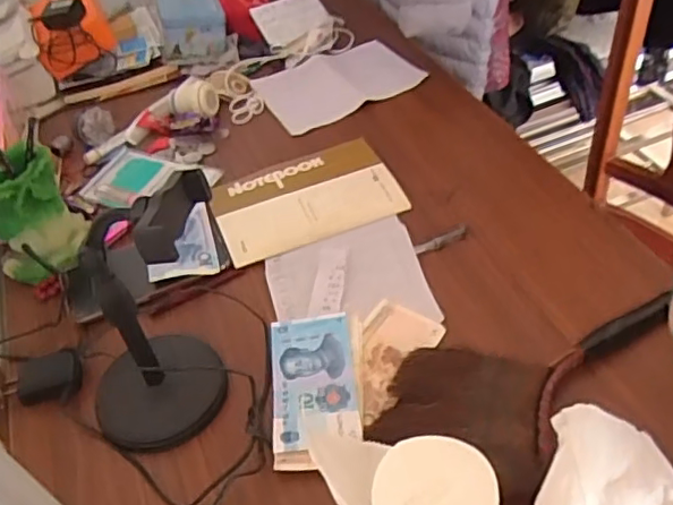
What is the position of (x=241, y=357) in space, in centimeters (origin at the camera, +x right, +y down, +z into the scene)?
(-9.3, 10.3, 64.9)

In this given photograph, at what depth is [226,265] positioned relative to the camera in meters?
0.670

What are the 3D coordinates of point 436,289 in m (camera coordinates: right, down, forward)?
(0.096, 0.035, 0.631)

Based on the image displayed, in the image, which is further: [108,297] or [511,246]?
[511,246]

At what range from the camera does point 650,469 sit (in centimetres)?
45.0

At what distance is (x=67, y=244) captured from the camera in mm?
707

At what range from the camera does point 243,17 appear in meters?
1.054

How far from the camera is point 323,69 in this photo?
0.956 m

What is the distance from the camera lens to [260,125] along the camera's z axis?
870 millimetres

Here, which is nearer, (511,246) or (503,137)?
(511,246)

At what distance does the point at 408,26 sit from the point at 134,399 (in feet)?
1.851

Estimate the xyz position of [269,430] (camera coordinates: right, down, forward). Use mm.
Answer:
(-55, 146, 540)

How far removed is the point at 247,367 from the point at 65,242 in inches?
9.66

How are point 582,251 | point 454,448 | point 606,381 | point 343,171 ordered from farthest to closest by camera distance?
point 343,171
point 582,251
point 606,381
point 454,448

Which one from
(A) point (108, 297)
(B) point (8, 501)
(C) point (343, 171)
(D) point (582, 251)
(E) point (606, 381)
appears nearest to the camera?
(B) point (8, 501)

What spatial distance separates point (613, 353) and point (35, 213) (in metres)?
0.549

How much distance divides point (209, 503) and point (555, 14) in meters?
1.079

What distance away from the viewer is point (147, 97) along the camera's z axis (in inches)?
38.00

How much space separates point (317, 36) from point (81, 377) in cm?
60.4

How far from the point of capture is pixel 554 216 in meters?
0.685

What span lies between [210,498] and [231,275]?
241 mm

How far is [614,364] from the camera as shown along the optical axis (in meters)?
0.554
